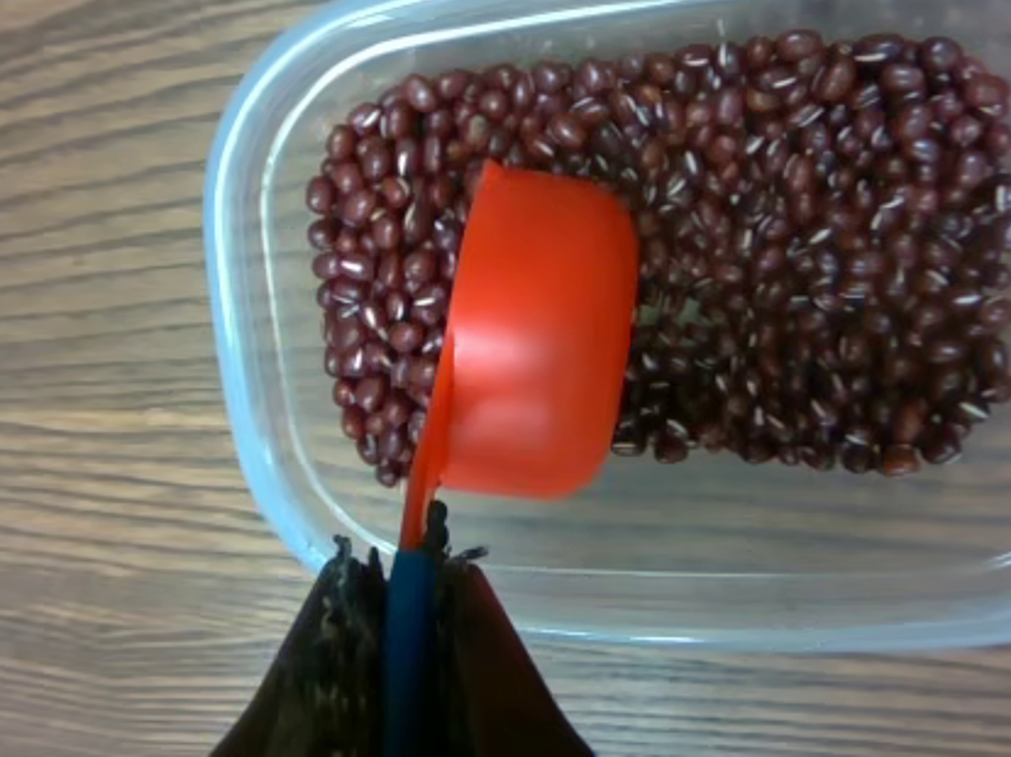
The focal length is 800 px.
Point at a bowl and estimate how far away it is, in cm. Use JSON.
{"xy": [714, 550], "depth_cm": 20.7}
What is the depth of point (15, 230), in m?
0.234
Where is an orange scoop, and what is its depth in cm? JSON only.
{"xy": [523, 401], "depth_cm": 12.9}
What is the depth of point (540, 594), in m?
0.220
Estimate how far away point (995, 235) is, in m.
0.150
